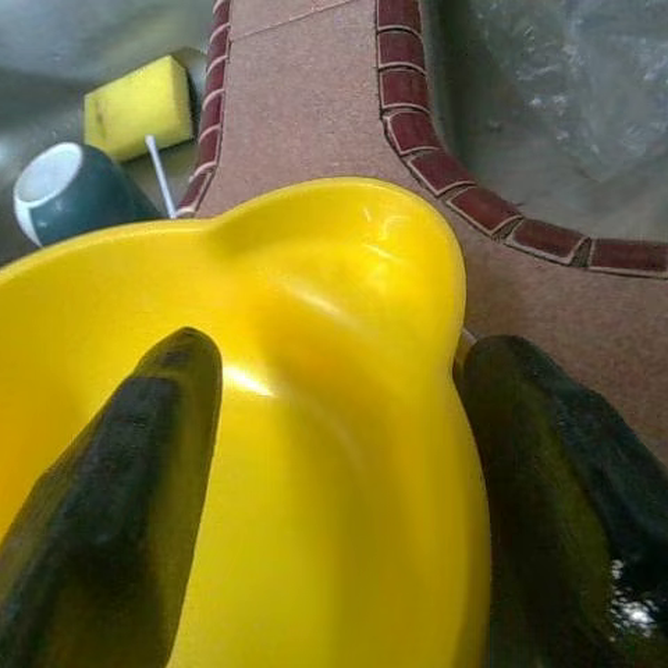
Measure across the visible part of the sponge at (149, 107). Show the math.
Physical size ≈ 9.8 cm
Endpoints: (83, 129), (189, 94)
Size in the image = sqrt((189 - 83)^2 + (129 - 94)^2) = 112 px
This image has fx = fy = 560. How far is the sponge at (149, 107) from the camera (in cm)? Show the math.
Distance from the camera = focal length * physical size / size in the image = 560 * 9.8 / 112 = 49.0 cm
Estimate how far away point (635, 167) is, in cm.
30.6
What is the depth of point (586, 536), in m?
0.062
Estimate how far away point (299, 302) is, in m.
0.124
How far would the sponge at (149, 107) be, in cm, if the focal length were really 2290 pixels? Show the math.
Distance from the camera = focal length * physical size / size in the image = 2290 * 9.8 / 112 = 200.4 cm
